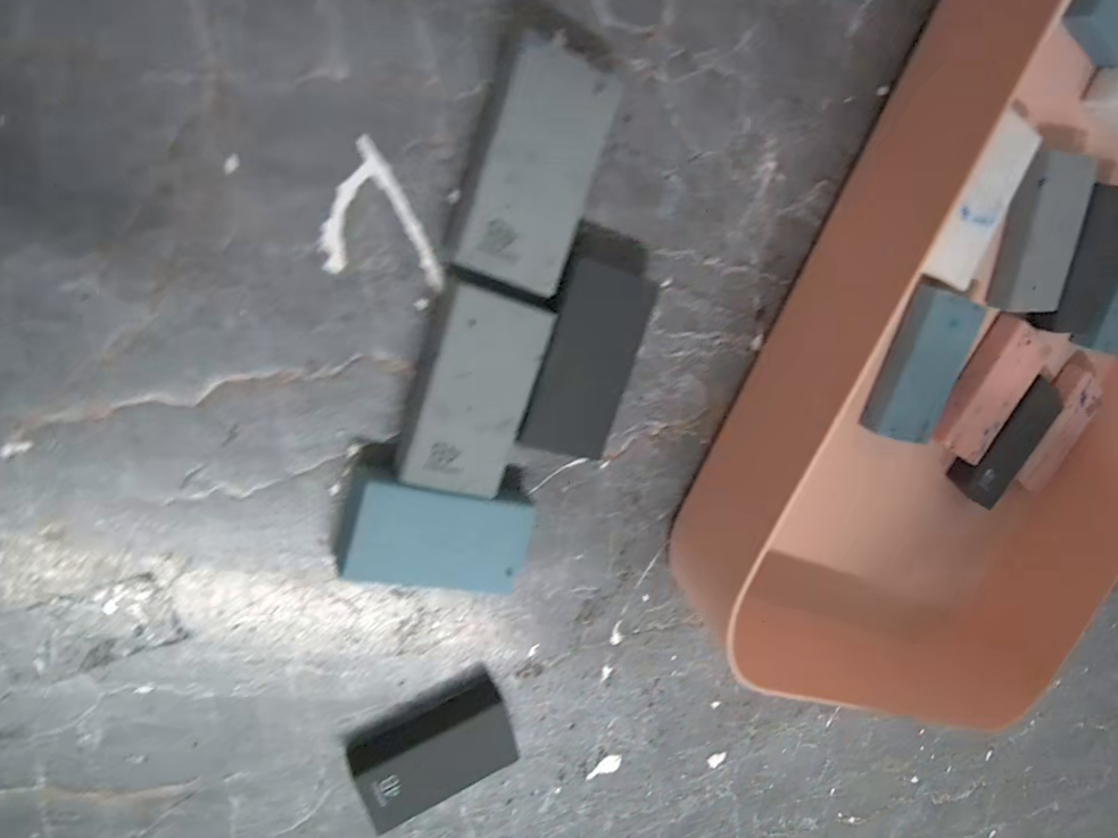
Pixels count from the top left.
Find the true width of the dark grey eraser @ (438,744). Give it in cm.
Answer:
2.7
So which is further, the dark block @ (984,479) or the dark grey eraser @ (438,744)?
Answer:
dark block
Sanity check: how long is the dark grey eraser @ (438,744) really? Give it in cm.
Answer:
4.3
